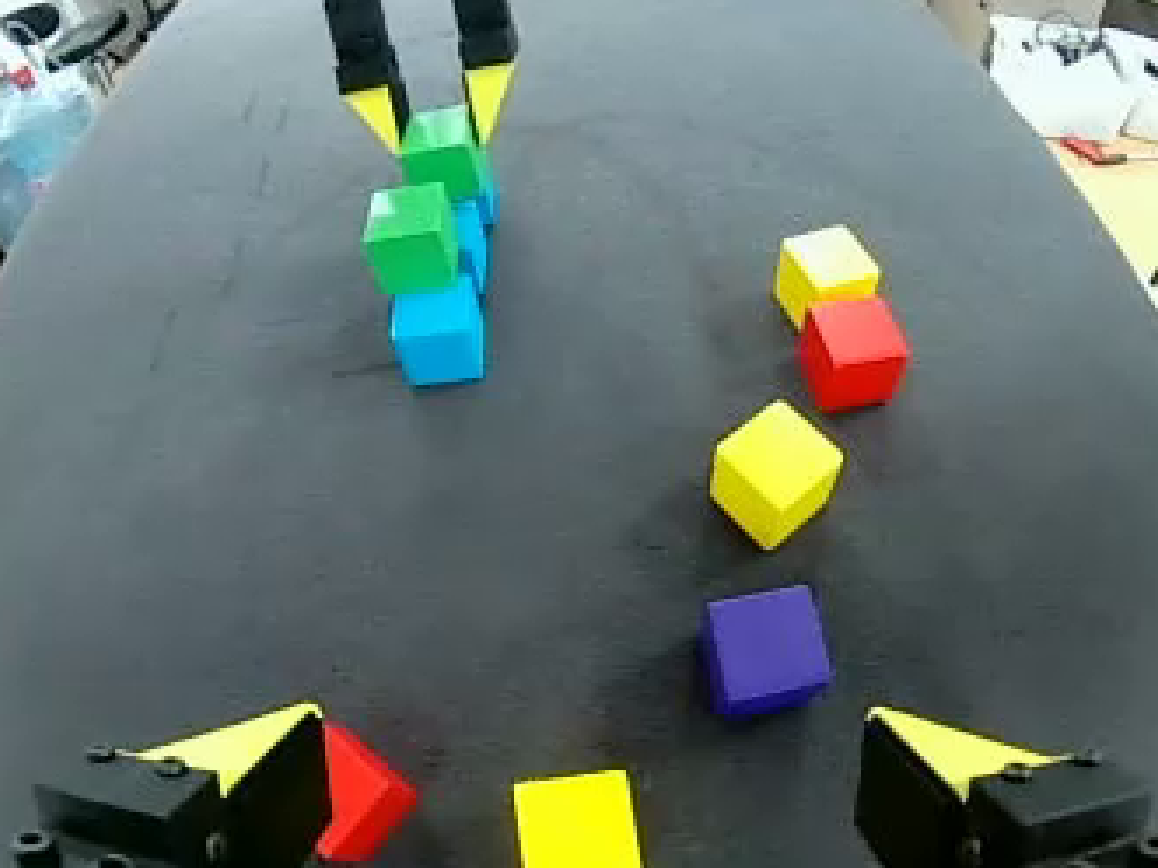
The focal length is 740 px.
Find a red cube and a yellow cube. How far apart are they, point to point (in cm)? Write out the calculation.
Red cube: pixel (855, 355), depth ~ 24.6 cm
Yellow cube: pixel (778, 467), depth ~ 22.4 cm
Difference in the image plane ~ 5.2 cm
Depth difference = 24.6 - 22.4 = 2.2 cm
Straight-line distance = sqrt(difference in the image plane**2 + depth difference**2) = sqrt(5.2**2 + 2.2**2) = 5.6 cm
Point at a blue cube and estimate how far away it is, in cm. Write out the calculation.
Pixel: (435, 327)
Edge pixels: (425, 291), (454, 381)
Apparent span = sqrt((454 - 425)**2 + (381 - 291)**2) = 95 px
Actual span ~ 3.6 cm
Distance from the camera = focal length * actual span / apparent span = 740 * 3.6 / 95 = 28.0 cm
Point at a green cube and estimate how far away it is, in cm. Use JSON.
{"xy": [411, 222], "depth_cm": 25.3}
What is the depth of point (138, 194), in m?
0.395
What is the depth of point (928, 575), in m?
0.231
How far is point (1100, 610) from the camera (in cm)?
21.6
